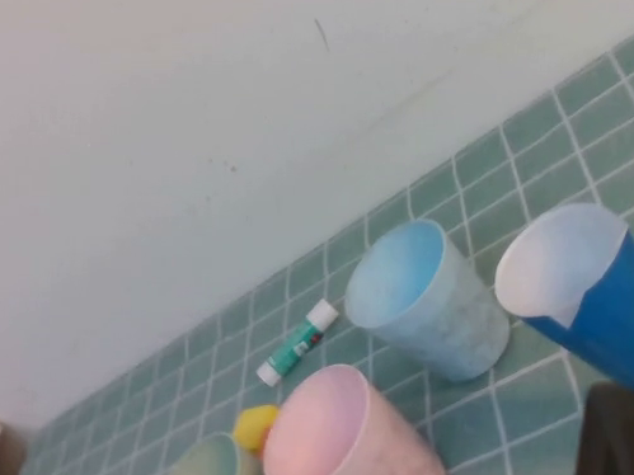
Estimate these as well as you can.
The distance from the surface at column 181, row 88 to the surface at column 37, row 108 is 12.4 centimetres.
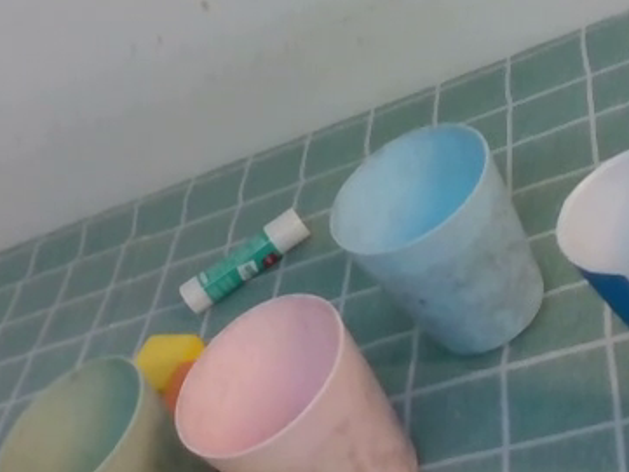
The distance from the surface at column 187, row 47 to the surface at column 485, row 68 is 19.6 centimetres.
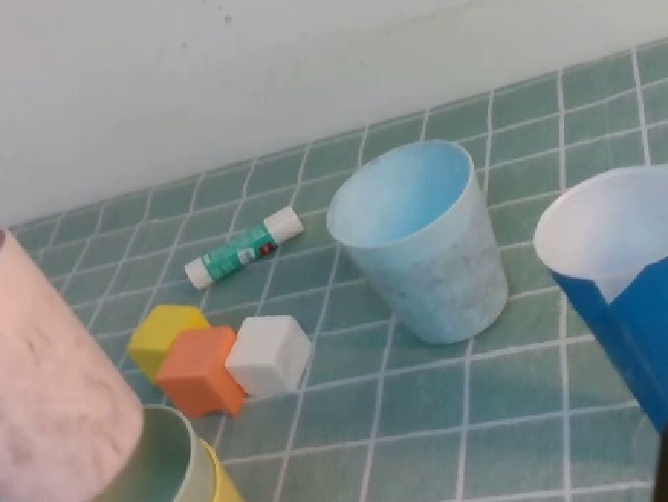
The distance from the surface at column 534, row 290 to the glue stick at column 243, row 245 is 22.0 centimetres.
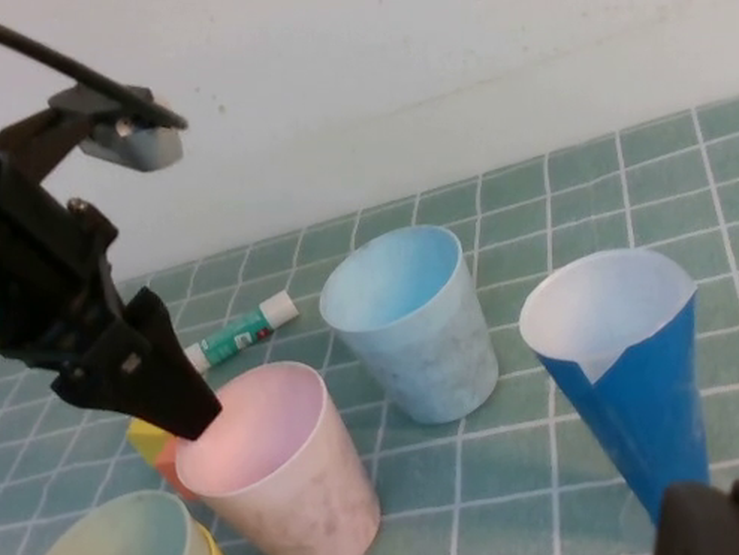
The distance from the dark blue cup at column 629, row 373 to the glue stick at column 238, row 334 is 37.5 centimetres.
